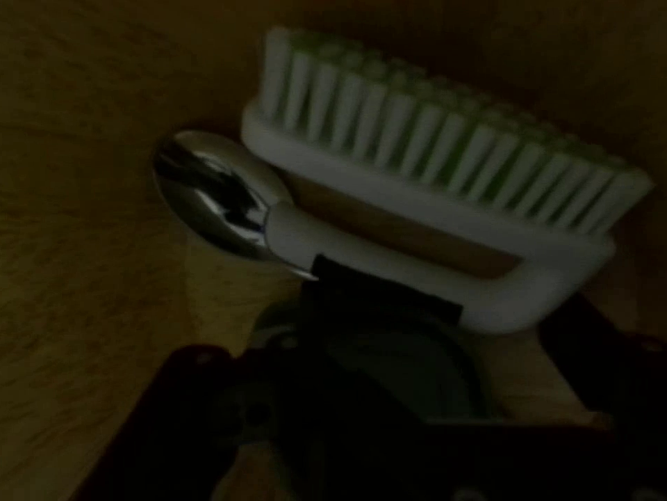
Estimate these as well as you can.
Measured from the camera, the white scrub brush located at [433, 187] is 122 mm away.
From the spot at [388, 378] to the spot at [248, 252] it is 59 mm.
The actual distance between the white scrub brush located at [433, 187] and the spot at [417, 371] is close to 62 mm.
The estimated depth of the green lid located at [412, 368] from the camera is 155 mm.
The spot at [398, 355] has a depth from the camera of 155 mm.
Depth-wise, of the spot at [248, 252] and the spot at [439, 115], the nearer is the spot at [439, 115].
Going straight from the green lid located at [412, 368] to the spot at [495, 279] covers 37 mm.
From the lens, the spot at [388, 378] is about 153 mm away.
